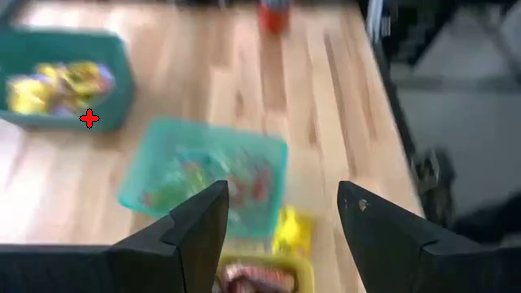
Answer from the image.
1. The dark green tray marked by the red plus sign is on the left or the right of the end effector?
left
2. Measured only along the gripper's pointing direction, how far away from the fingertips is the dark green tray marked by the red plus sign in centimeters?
25.5 cm
